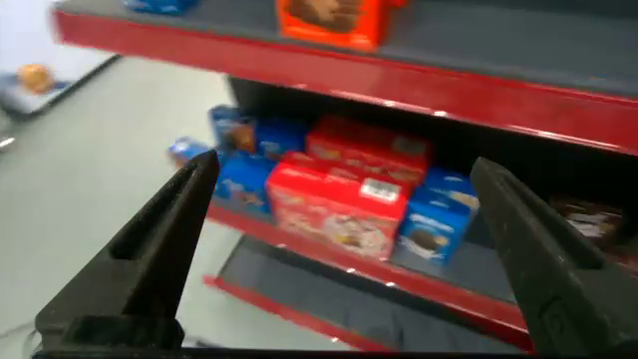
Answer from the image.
From where this photo was taken, how far away is point (x=608, y=107)? Reply in plain English.
Its depth is about 25.9 cm.
ok so point (x=111, y=299) and point (x=517, y=155), which one is further away from the camera in this shot
Reply in plain English.
Point (x=517, y=155) is the more distant one.
i need the depth for point (x=228, y=294)
Reply in plain English.
Estimated at 113.1 cm.
I'm wondering how far point (x=111, y=299) is from point (x=228, y=294). Reply in plain English.
Estimated: 115.4 cm.
depth from camera for point (x=269, y=271)
Reply in plain English.
Depth: 113.3 cm.
Where along the depth axis is point (x=572, y=118), counting from the camera? Reply in plain English.
Roughly 27.3 cm from the viewpoint.
Could you work out the distance between point (x=517, y=155) and point (x=608, y=107)? Reply in plain English.
~45.6 cm
In this picture, how far from the camera is point (x=96, y=230)? Reply in plain English.
Approximately 130.6 cm.
